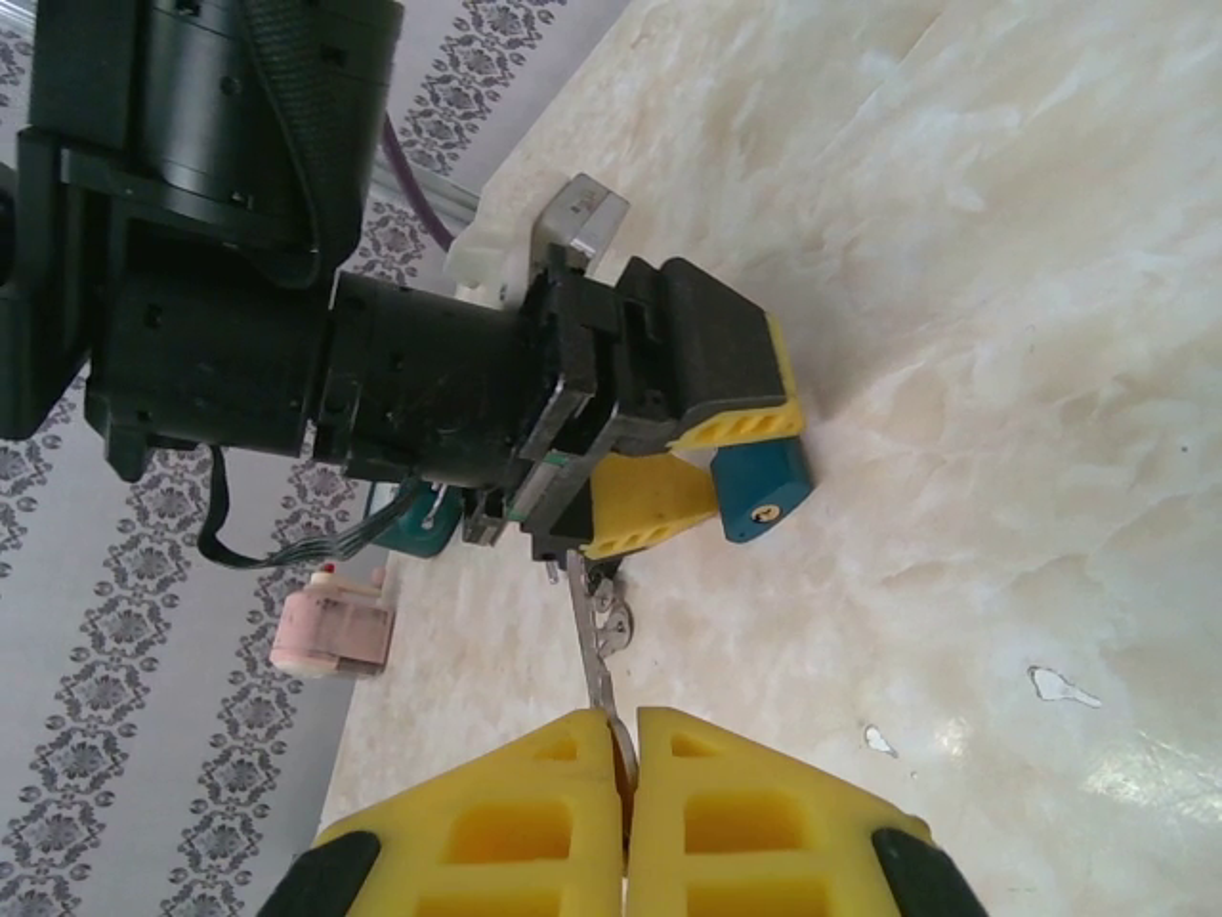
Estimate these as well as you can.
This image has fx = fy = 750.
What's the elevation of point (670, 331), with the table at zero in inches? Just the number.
2.9
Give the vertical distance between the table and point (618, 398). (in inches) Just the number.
3.6
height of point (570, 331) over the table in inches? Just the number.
4.2
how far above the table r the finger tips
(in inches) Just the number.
4.9
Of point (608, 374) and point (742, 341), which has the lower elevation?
point (742, 341)
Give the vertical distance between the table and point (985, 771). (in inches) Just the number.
0.0
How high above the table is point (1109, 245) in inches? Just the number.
0.0
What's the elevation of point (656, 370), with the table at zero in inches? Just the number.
3.0
